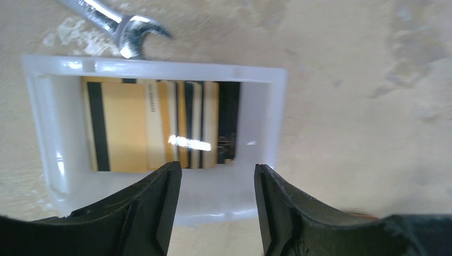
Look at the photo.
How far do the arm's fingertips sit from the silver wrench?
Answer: 14.5cm
